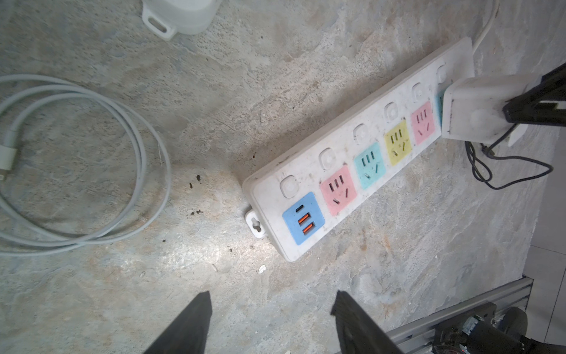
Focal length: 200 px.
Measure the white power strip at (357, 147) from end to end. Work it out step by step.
Real span ~ 30.2 cm
Edges: (253, 233), (472, 54)
Span in pixels = sqrt((472 - 253)**2 + (233 - 54)**2) = 283 px
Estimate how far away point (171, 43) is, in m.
0.14
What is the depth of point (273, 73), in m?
0.17
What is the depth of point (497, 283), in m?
0.43
